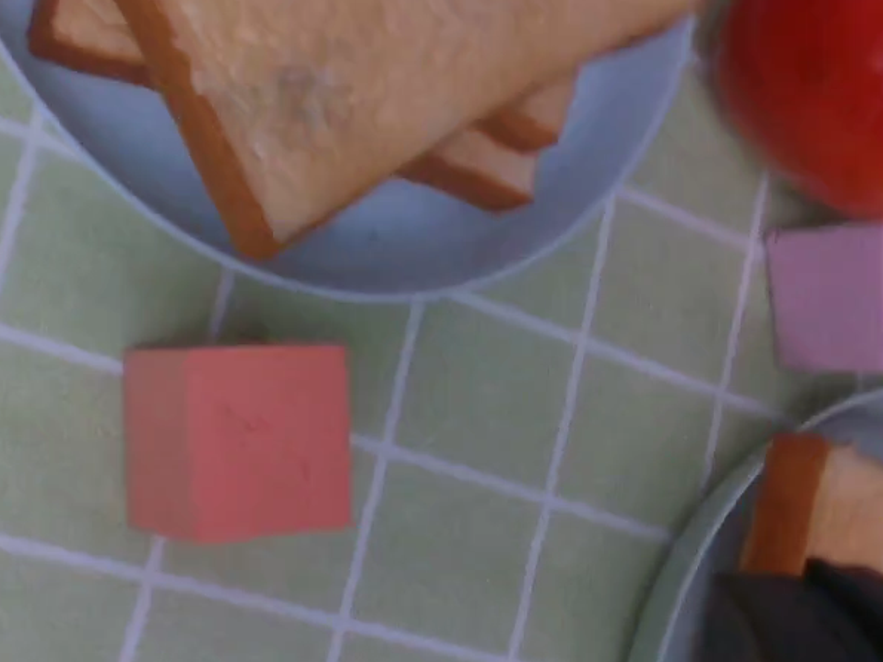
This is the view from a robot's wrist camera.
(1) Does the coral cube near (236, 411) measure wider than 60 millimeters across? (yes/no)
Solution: no
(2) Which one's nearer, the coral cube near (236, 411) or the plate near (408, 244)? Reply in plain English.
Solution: Of the coral cube near (236, 411) and the plate near (408, 244), nearest the camera position is the coral cube.
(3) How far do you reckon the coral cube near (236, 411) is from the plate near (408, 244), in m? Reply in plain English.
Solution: Going straight from the coral cube near (236, 411) to the plate near (408, 244) covers 0.07 meters.
